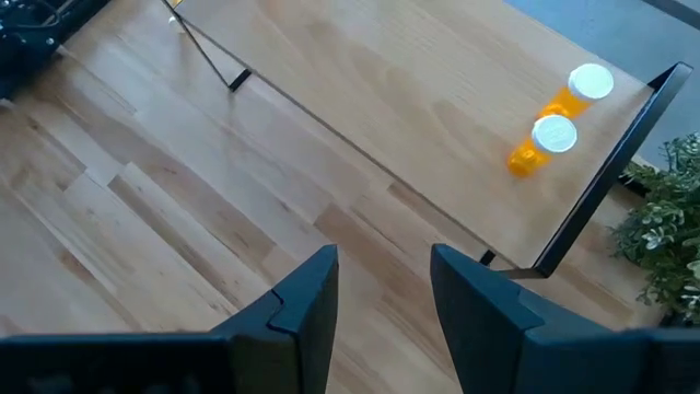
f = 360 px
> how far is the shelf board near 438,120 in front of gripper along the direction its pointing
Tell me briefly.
Around 8.4 inches forward.
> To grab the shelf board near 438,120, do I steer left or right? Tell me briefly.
Right, that's it.
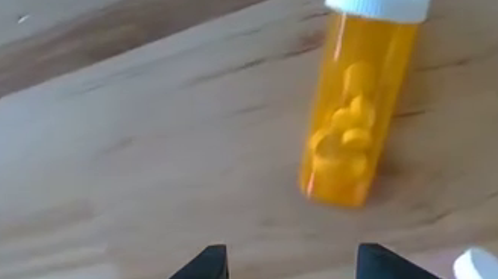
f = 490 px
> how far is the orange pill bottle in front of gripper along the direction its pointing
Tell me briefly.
Around 1.7 inches forward.
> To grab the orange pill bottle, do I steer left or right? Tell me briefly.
Right, that's it.
